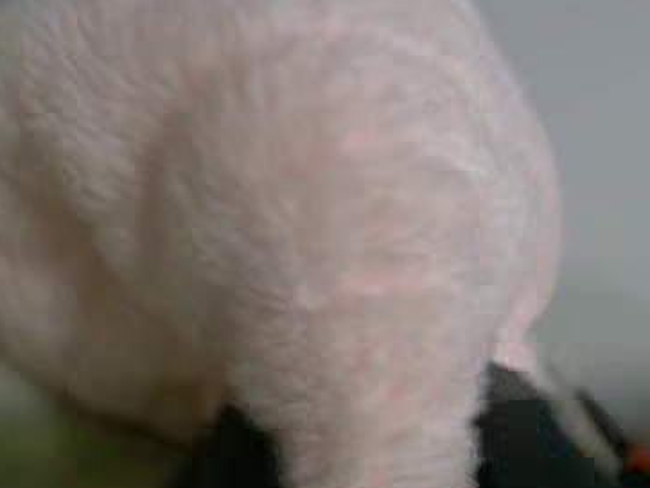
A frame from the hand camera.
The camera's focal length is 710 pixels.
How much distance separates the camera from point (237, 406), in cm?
About 6.6 cm.
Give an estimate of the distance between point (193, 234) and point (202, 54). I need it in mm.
Close to 19 mm.
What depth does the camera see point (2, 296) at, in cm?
It's 10.1 cm away.
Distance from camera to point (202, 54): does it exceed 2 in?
yes
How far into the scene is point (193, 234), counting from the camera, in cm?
The depth is 7.0 cm.
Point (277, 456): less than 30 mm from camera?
no
